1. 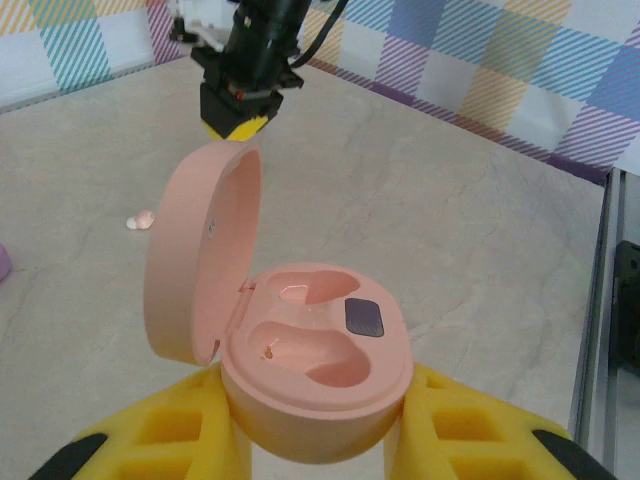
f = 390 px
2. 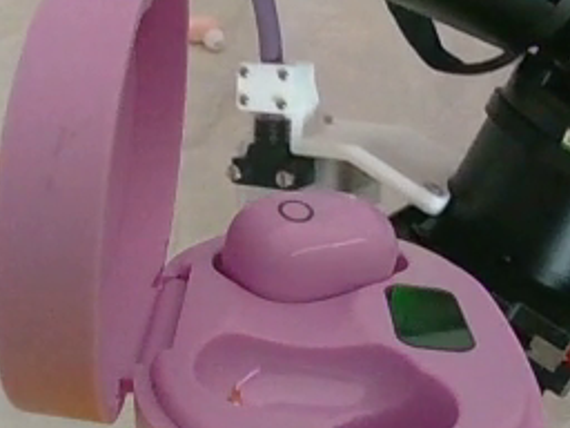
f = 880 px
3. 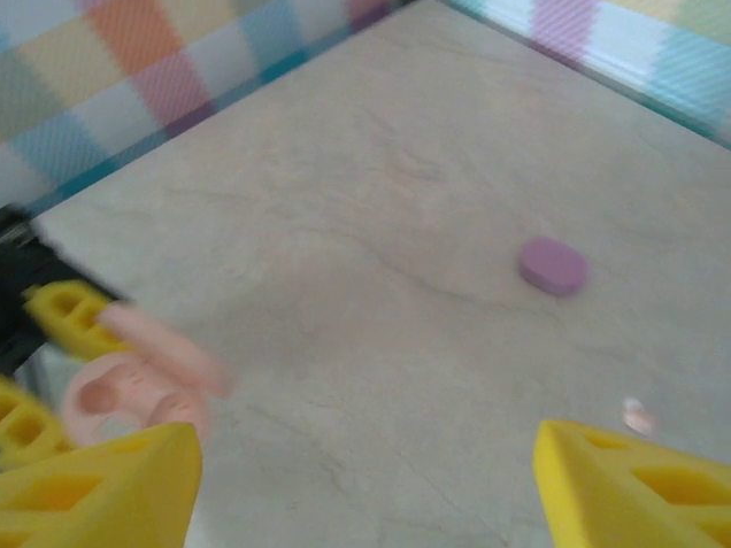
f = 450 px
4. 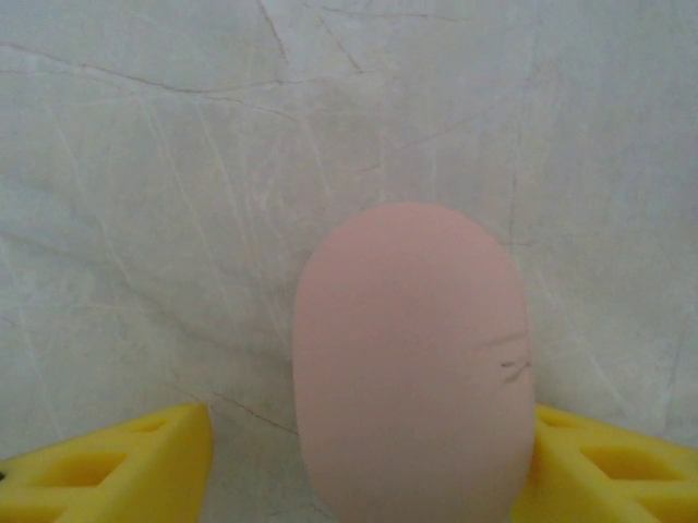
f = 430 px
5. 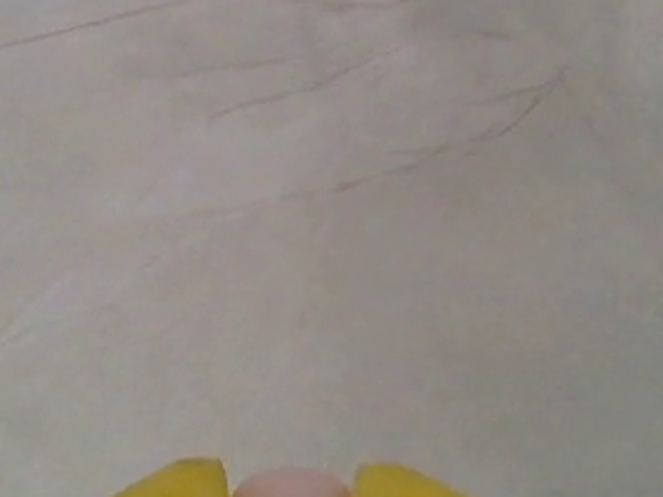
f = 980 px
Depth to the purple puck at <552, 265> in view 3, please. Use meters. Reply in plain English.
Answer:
Depth: 0.400 m.
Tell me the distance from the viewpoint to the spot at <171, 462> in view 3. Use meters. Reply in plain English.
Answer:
Somewhere near 0.080 m.
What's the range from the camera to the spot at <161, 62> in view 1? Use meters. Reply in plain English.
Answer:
The spot at <161, 62> in view 1 sits about 0.693 m away.
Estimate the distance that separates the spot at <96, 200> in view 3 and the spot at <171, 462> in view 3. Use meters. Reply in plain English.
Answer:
It's about 0.625 m.
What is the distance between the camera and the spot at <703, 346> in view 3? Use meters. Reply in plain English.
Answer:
0.365 m, roughly.
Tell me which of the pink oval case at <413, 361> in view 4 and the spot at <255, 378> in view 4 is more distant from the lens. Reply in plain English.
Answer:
That would be the spot at <255, 378> in view 4.
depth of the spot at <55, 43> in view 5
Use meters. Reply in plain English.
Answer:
Somewhere near 0.130 m.
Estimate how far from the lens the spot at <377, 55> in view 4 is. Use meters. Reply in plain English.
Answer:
Its depth is about 0.097 m.
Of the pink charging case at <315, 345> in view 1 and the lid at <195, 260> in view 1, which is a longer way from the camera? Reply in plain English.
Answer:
My answer is the pink charging case.
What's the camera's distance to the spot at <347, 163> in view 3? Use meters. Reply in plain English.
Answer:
Around 0.550 m.
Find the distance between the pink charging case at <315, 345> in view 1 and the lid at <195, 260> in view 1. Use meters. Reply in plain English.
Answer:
Roughly 0.037 m in a straight line.
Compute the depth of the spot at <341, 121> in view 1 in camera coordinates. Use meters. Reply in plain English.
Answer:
Around 0.612 m.
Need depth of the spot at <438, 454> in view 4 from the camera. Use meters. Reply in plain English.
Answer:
Maybe 0.070 m.
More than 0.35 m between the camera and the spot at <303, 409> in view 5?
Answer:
no
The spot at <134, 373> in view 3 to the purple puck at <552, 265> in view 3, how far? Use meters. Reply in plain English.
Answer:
Looks like 0.342 m.
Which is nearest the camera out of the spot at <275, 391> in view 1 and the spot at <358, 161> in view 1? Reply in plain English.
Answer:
The spot at <275, 391> in view 1 is nearer the lens.
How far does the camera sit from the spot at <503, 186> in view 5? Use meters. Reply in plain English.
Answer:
The depth is 0.127 m.
